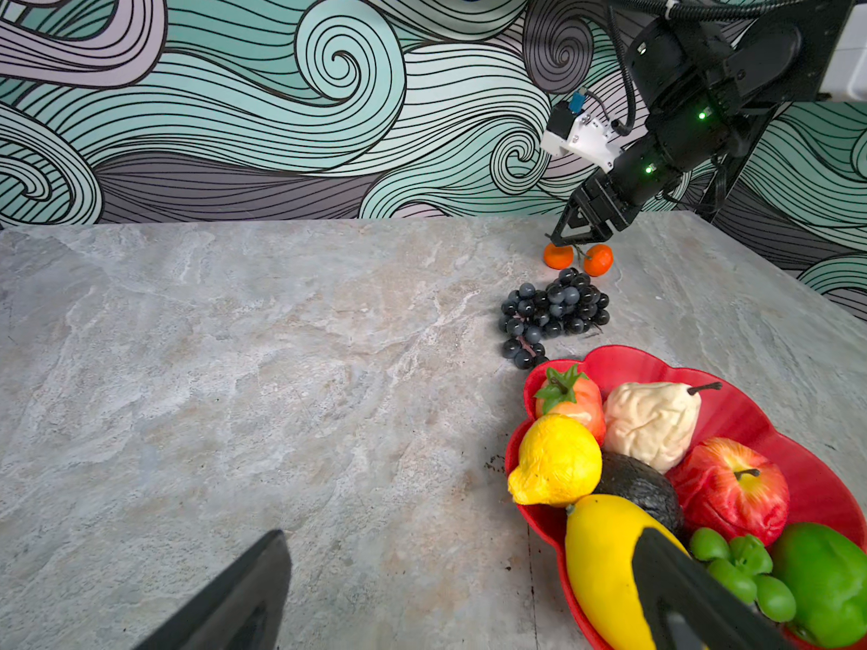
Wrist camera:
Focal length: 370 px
The breadth of the lemon @ (557, 475) is about 5.0 cm.
Between the dark avocado and the red scalloped fruit bowl, the one more in the foreground is the dark avocado.
